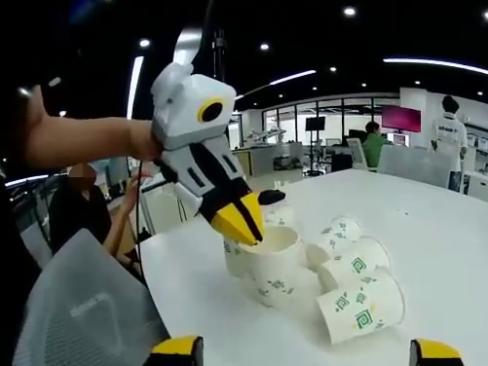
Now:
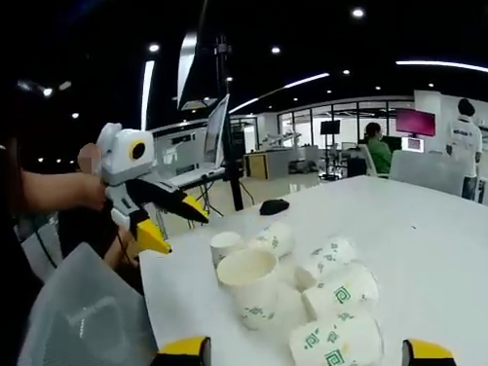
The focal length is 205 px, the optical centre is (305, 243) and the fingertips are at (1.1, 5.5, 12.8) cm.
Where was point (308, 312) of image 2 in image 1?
[324, 286]
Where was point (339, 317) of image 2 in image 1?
[362, 281]
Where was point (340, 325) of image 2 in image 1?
[366, 287]
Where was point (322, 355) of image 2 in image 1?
[353, 316]
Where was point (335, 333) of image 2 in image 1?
[363, 294]
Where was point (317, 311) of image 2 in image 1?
[337, 281]
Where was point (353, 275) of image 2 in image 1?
[365, 248]
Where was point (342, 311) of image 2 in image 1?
[363, 276]
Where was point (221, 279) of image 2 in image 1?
[249, 249]
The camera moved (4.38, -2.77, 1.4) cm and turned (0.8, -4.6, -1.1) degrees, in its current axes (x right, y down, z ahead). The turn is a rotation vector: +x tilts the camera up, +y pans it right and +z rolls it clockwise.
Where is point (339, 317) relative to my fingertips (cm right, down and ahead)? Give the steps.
Same point in image 1: (362, 281)
Lens distortion: small
Corrected for the turn = (362, 281) rotated by (-0.8, 4.6, 1.1) degrees = (380, 286)
Shift in x = 380 - 339 = 41 px
Pixels from centre = 380 - 305 = 75 px
Depth = (focal length · move right - pixels from centre · move ahead) / shift = (205 · 4.38 - 75 · 1.4) / 41 = (897.9 - 105) / 41 = 792.9 / 41 = 19.3 cm
Right of the camera ≈ 3.4 cm
Down from the camera ≈ 7.4 cm
Offset = (right, down, depth) - fingertips = (3.4, 7.4, 19.3) - (1.1, 5.5, 12.8) = (2.3, 1.9, 6.5) cm
Between the fingers? no
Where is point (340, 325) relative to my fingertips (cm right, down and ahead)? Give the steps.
Same point in image 1: (366, 287)
Lens distortion: small
Corrected for the turn = (366, 287) rotated by (-0.8, 4.6, 1.1) degrees = (384, 293)
Shift in x = 384 - 340 = 44 px
Pixels from centre = 384 - 305 = 79 px
Depth = (focal length · move right - pixels from centre · move ahead) / shift = (205 · 4.38 - 79 · 1.4) / 44 = (897.9 - 110.6) / 44 = 787.3 / 44 = 17.9 cm
Right of the camera ≈ 3.3 cm
Down from the camera ≈ 7.7 cm
Offset = (right, down, depth) - fingertips = (3.3, 7.7, 17.9) - (1.1, 5.5, 12.8) = (2.2, 2.2, 5.1) cm
Between the fingers? no
